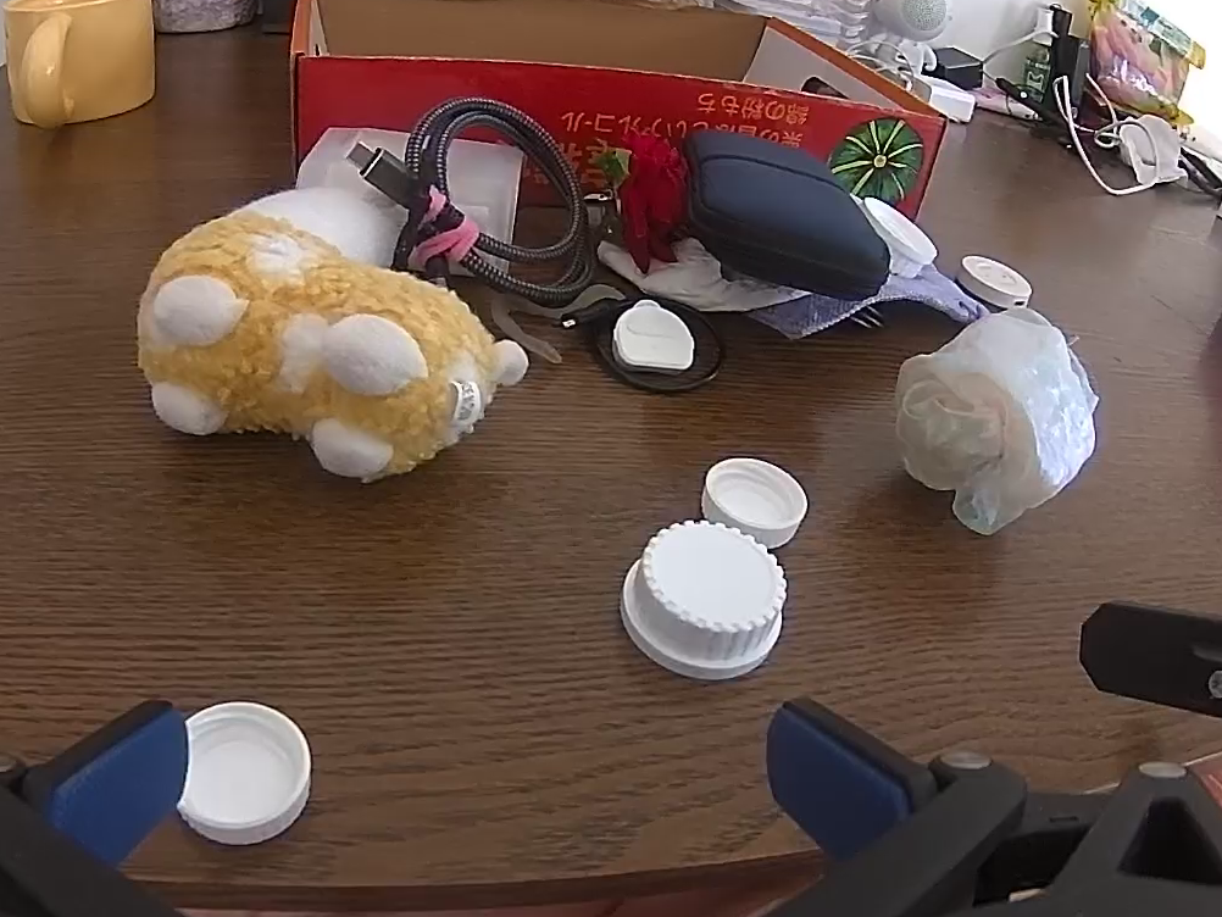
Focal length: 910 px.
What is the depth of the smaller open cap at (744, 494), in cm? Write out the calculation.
True span ≈ 3.1 cm
Opposite edges: (704, 476), (802, 521)
Apparent span = √((802 − 704)² + (521 − 476)²) = 108 px
Distance = focal length × true span ÷ apparent span = 910 × 3.1 ÷ 108 = 26.1 cm
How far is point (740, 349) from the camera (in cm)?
32.9
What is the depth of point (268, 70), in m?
0.58
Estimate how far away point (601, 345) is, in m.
0.31
